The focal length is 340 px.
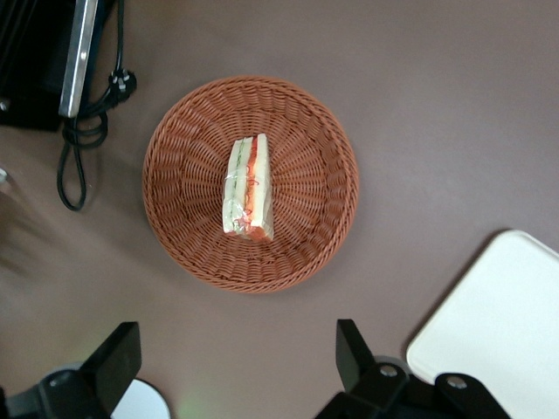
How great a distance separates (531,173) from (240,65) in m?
0.44

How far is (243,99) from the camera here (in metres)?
0.46

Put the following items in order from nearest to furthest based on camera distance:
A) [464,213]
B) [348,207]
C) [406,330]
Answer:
[348,207] → [464,213] → [406,330]

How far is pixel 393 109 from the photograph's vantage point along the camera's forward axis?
0.47 meters

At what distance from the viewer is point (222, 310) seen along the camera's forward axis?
1.789ft

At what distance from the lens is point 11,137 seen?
0.53 m

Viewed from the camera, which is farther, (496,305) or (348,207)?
(496,305)

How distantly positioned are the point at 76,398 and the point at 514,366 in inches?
24.35

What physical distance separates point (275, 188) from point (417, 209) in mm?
210

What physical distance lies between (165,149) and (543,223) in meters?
0.55

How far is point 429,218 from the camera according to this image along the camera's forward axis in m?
0.49

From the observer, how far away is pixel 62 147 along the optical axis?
524 mm

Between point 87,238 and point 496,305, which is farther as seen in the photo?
point 87,238

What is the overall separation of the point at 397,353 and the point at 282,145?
37.0 cm

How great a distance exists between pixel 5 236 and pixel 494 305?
78.3cm

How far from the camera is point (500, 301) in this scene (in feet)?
1.65

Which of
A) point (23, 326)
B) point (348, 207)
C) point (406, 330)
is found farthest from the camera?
point (23, 326)

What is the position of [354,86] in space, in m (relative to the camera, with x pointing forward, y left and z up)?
(0.475, -0.102, 0.179)

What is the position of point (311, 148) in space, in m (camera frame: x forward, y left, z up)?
(0.478, -0.042, 0.092)

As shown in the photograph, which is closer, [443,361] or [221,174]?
[221,174]

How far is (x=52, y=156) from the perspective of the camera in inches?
20.78

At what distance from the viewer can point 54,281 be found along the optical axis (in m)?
0.56

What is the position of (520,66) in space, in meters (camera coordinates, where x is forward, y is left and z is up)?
(0.453, -0.320, 0.198)
